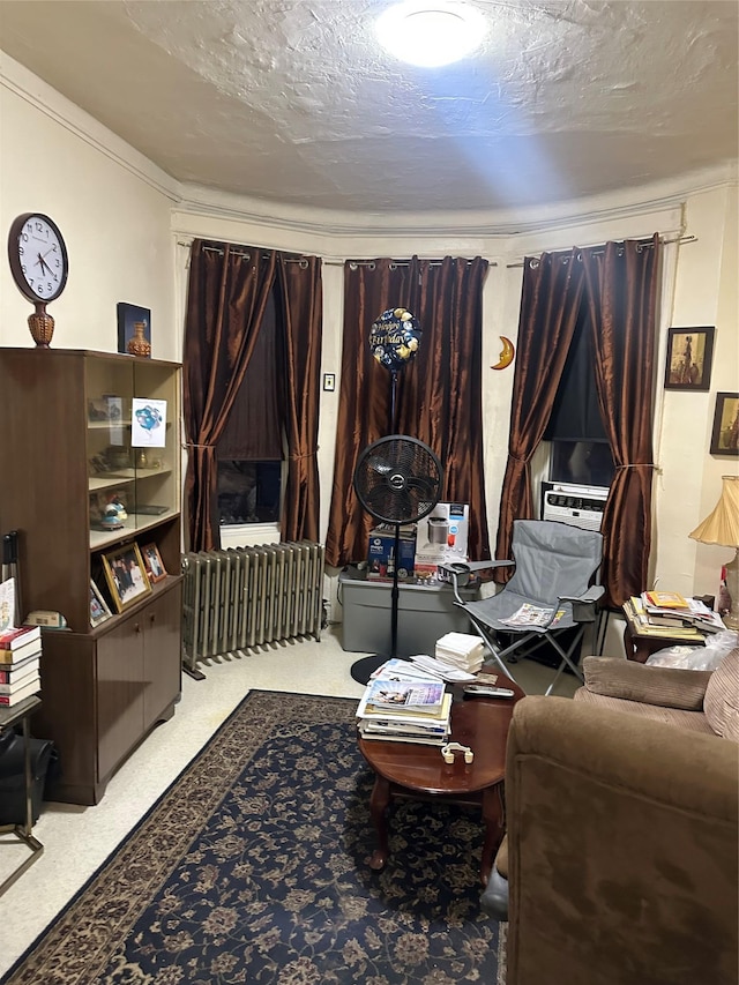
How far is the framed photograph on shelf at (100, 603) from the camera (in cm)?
244.9
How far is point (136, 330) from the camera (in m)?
3.154
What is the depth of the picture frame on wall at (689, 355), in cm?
327.9
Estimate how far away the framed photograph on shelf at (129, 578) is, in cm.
269.1
